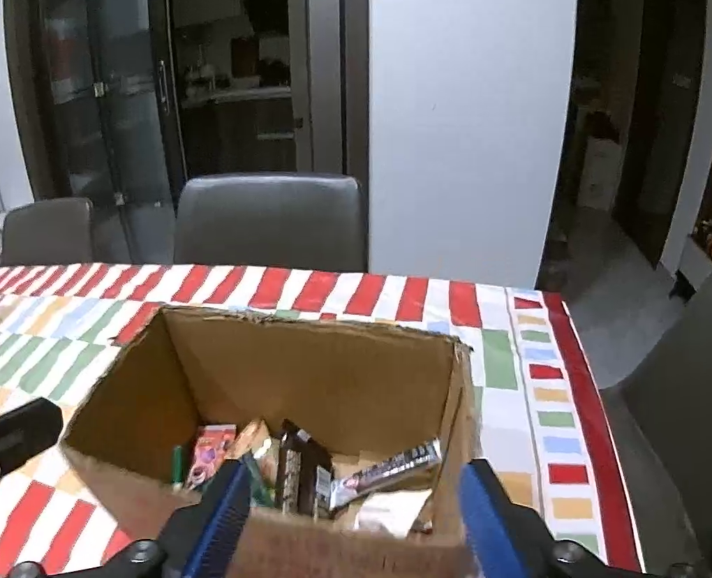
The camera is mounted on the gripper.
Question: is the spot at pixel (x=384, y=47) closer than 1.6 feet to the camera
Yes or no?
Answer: No.

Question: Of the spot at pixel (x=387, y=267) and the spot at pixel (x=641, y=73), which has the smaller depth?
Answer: The spot at pixel (x=387, y=267).

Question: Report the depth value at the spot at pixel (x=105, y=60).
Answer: 4.3 feet.

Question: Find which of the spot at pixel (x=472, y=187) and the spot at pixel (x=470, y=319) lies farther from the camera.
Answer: The spot at pixel (x=472, y=187).

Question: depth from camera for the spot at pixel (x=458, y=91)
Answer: 3.8 feet.

